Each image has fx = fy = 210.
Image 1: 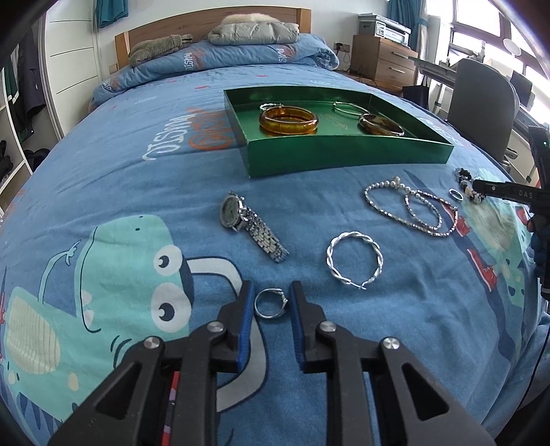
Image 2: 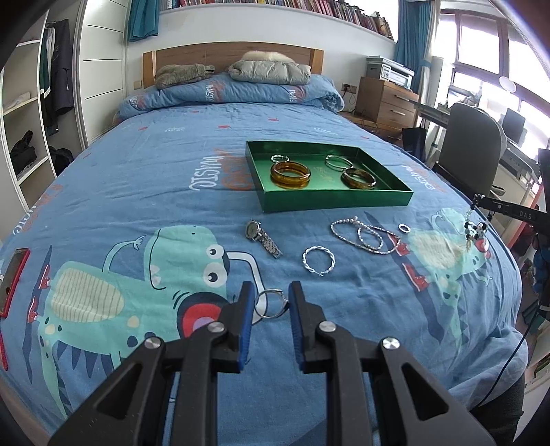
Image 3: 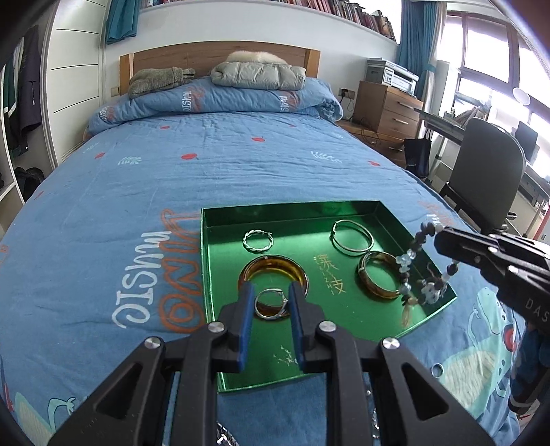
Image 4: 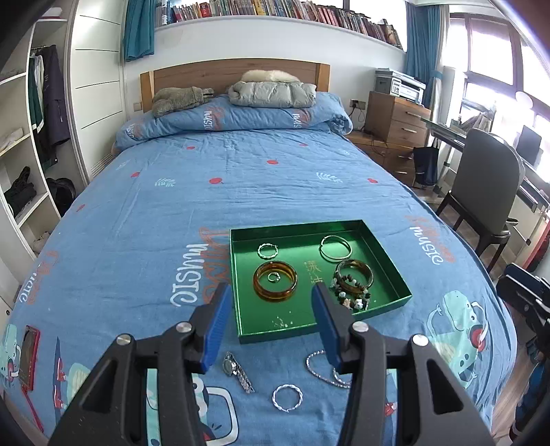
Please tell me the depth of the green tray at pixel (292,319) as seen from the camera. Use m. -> Roughly 0.305 metres.
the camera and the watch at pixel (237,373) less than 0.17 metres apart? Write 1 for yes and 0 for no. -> 0
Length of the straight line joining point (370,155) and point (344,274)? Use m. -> About 1.512 metres, straight-line.
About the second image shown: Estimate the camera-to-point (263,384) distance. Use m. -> It's about 0.148 metres away.
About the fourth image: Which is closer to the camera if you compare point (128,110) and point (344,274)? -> Point (344,274).
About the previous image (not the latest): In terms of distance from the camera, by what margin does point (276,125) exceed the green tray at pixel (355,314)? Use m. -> Point (276,125) is farther by 0.638 metres.
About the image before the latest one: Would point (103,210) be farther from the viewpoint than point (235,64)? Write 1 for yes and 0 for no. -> 0
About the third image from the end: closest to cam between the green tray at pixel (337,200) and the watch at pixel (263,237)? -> The watch is in front.
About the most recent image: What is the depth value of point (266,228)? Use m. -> Point (266,228) sits about 0.424 metres away.
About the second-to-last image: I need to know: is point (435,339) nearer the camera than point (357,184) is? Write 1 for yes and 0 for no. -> 1
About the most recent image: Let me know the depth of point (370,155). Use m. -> It's about 1.527 metres away.
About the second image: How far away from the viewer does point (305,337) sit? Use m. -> Roughly 0.074 metres.
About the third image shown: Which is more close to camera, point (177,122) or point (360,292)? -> I'd say point (360,292).
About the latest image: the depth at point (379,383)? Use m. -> The depth is 0.047 metres.
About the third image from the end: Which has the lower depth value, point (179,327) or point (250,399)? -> The nearer one is point (250,399).
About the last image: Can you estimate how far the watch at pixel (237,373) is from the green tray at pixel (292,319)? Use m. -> About 0.118 metres, straight-line.
